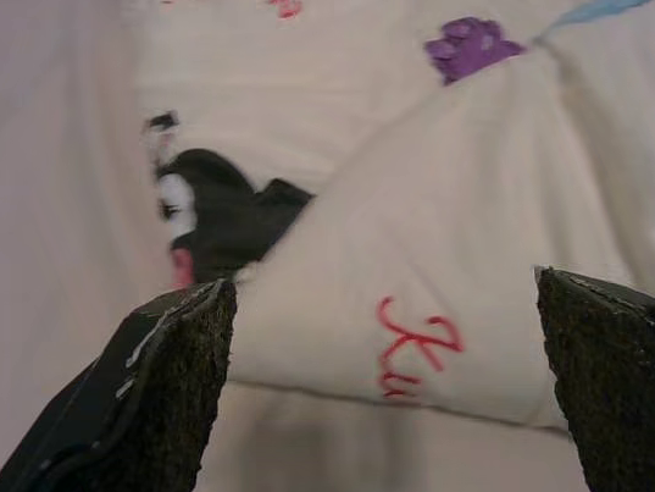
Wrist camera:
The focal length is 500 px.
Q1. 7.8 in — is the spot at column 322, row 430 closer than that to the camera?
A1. No.

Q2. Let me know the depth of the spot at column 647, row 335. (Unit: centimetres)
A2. Maybe 7.0 cm.

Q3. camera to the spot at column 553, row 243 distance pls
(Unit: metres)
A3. The depth is 0.236 m.

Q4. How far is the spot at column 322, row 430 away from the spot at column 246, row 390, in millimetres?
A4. Somewhere around 53 mm.

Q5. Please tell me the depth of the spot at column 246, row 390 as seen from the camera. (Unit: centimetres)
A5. The depth is 30.9 cm.

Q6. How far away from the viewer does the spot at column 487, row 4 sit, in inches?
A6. Looks like 16.5 in.

